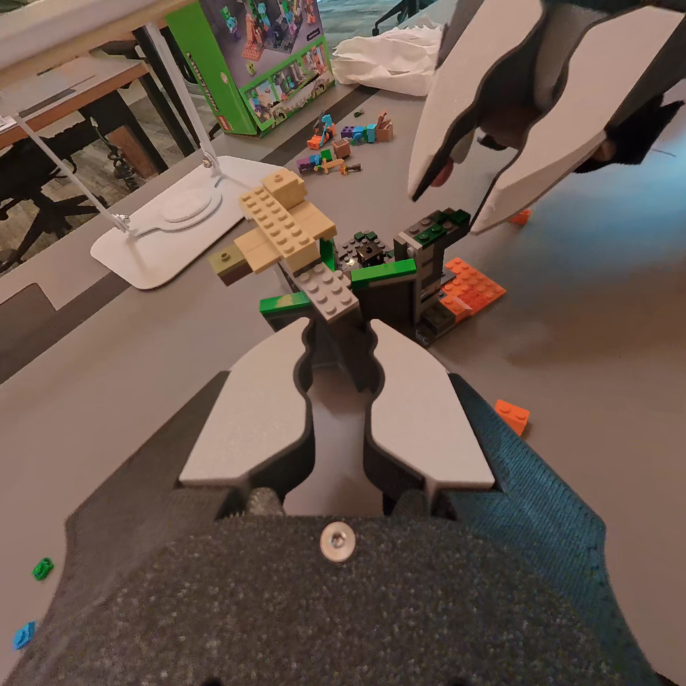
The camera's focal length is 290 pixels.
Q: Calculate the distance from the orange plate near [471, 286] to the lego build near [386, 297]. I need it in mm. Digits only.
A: 96
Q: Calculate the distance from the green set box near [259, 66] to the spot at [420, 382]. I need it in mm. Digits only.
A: 518
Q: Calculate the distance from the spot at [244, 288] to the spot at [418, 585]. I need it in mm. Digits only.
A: 261
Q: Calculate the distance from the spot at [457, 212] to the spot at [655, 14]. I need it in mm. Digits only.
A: 88
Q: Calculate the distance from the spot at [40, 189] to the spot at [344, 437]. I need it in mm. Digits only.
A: 2370
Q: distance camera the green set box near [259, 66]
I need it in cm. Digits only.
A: 39.7
